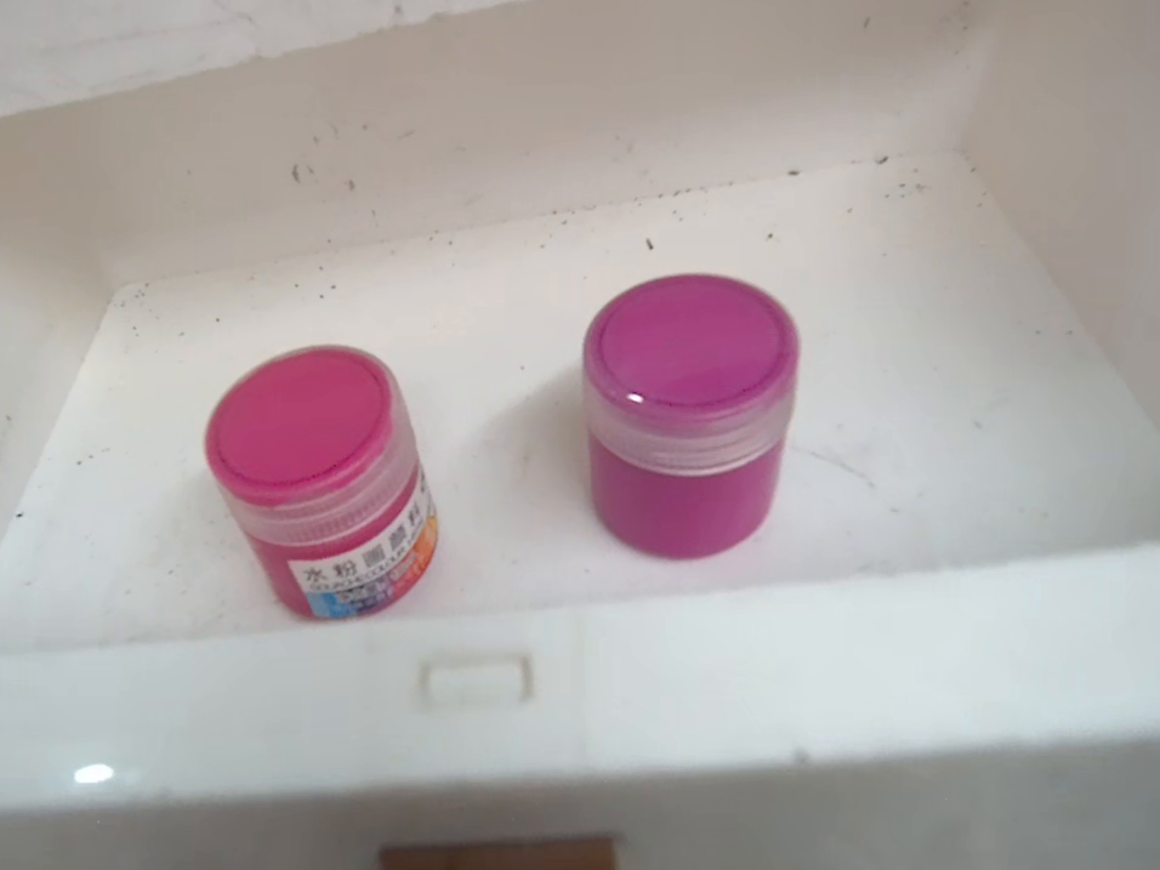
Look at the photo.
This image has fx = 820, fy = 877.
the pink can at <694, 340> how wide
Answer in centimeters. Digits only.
3.2

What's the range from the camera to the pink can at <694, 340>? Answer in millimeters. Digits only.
130

